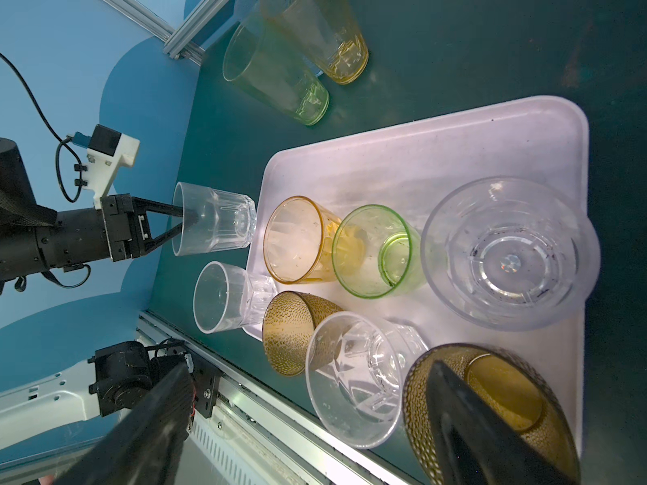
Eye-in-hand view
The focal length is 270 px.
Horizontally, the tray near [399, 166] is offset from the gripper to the right.
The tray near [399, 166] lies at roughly 31 cm from the camera.
